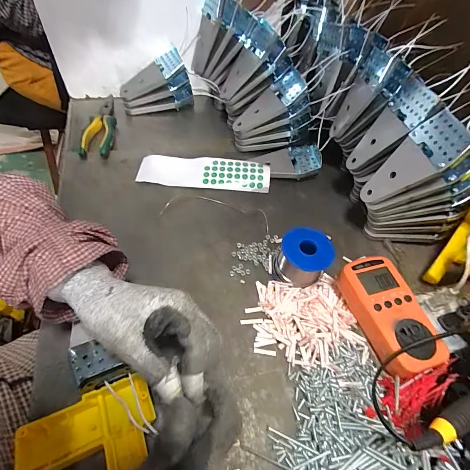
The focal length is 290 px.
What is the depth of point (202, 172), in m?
0.487
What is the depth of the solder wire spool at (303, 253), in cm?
38.3
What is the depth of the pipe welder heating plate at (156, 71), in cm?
56.6
